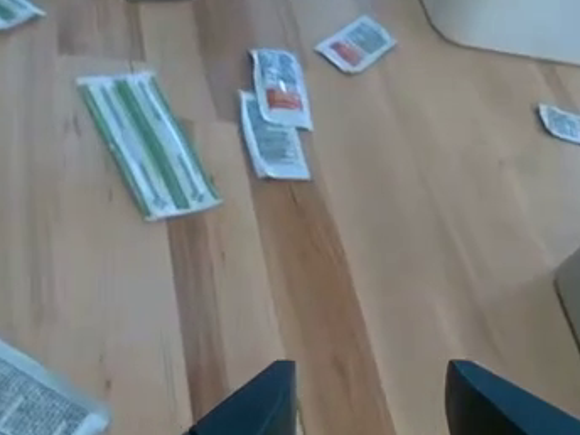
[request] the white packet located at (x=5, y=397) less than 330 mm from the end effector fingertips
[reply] yep
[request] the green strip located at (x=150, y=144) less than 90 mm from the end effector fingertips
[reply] nope
